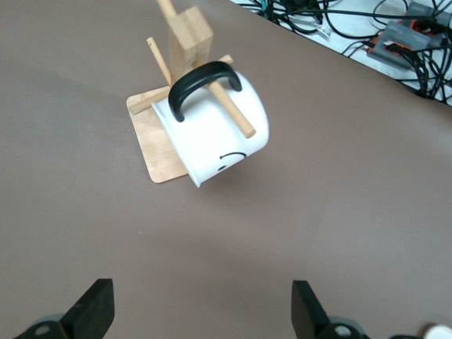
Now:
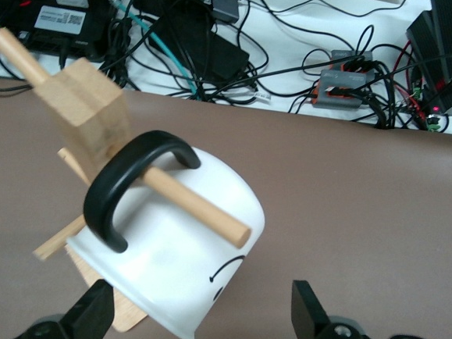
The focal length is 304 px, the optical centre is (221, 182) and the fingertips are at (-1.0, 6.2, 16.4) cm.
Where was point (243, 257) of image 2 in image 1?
[245, 154]
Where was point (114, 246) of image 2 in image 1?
[177, 117]
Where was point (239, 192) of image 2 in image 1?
[257, 111]
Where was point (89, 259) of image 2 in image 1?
[162, 119]
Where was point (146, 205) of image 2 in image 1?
[203, 99]
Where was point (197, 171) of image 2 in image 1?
[238, 93]
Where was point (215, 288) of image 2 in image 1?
[221, 163]
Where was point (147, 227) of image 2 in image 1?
[199, 112]
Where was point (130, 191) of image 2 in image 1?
[198, 90]
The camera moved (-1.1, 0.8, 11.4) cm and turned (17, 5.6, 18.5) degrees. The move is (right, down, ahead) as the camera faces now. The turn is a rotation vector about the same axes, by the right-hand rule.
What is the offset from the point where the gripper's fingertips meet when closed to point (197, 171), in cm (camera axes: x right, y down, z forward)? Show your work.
In image 1: (238, 93)
Lens distortion: small, but the point shifts too little to triangulate reliably
Estimated depth ≈ 16.7 cm
Right of the camera = (x - centre x) × depth / focal length = (197 - 221) × 16.7 / 304 = -1.3 cm
Down from the camera = (y - centre y) × depth / focal length = (171 - 182) × 16.7 / 304 = -0.6 cm
From the fingertips = (right, down, depth) - fingertips = (-1.3, -0.6, 16.7) - (-1.0, 6.2, 16.4) = (-0.3, -6.8, 0.3) cm
Between the fingers? no
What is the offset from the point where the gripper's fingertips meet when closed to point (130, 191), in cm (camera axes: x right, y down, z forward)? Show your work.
In image 1: (198, 90)
Lens distortion: small
Without the rotation = (198, 90) rotated by (-17, -5.6, -18.5) degrees = (156, 197)
Disparity in x = 156 - 130 = 26 px
Pixels from centre = 156 - 221 = -65 px
Depth = (focal length × move right - pixels from centre × move ahead) / disparity = (304 × (-1.1) - (-65) × 11.4) / 26 = (-334.4 - (-741)) / 26 = 406.6 / 26 = 15.6 cm
Right of the camera = (x - centre x) × depth / focal length = (130 - 221) × 15.6 / 304 = -4.7 cm
Down from the camera = (y - centre y) × depth / focal length = (191 - 182) × 15.6 / 304 = 0.5 cm
From the fingertips = (right, down, depth) - fingertips = (-4.7, 0.5, 15.6) - (-1.0, 6.2, 16.4) = (-3.7, -5.7, -0.8) cm
Between the fingers? no
